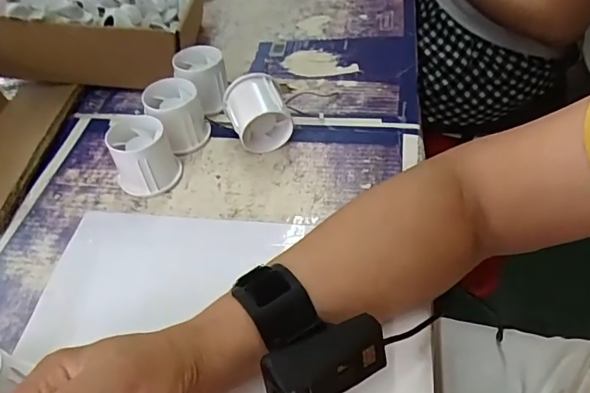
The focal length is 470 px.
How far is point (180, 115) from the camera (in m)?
0.430
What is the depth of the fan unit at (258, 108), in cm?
44.5
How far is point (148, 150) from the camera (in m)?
0.396
